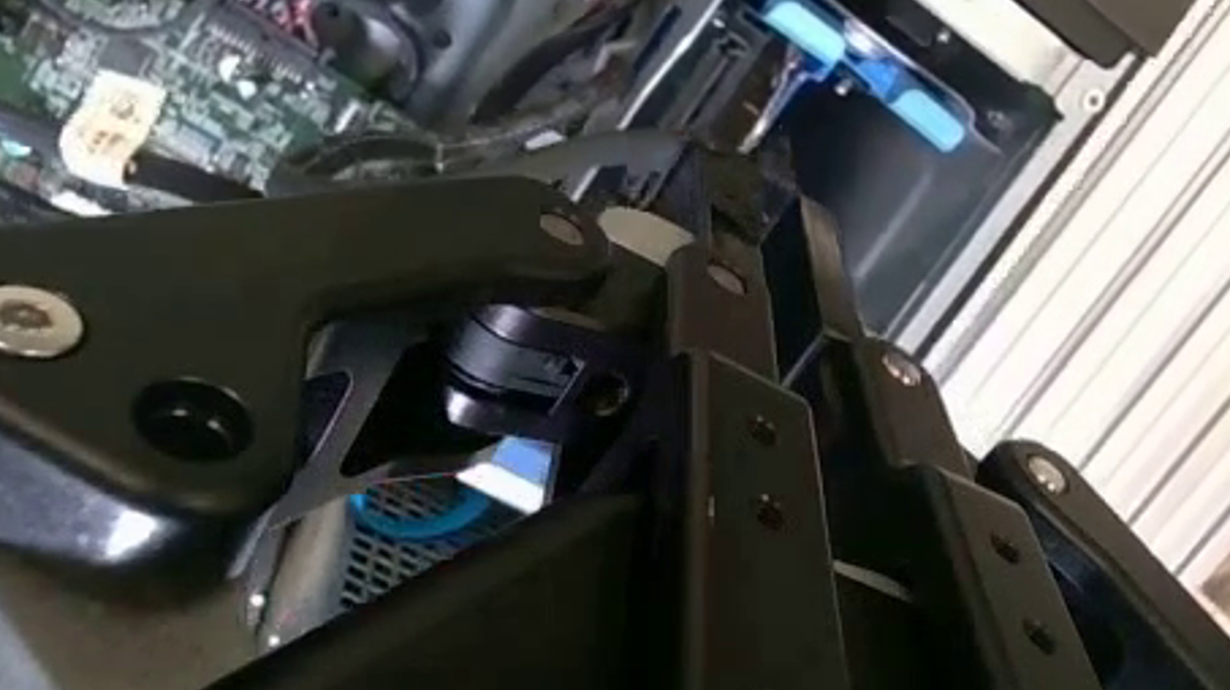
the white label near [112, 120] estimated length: 0.021 meters
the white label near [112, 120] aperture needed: 0.013 meters
